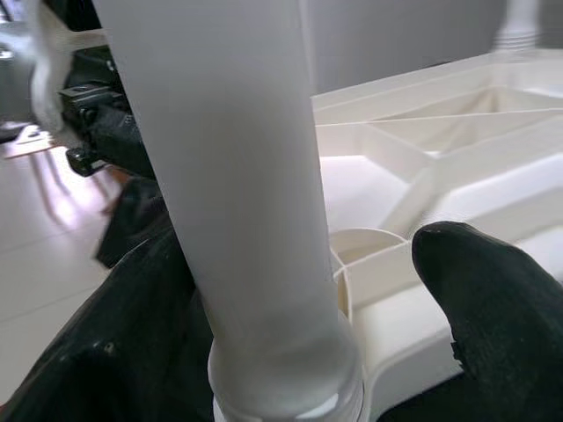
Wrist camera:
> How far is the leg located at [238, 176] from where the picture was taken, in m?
0.066 m
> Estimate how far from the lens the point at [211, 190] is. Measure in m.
0.068 m
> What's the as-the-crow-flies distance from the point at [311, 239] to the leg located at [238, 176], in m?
0.024 m
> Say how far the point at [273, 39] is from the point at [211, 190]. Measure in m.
0.029 m
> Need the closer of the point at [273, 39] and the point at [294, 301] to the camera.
the point at [273, 39]
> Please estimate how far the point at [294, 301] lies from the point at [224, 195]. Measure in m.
0.032 m
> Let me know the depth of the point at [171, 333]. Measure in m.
0.070 m
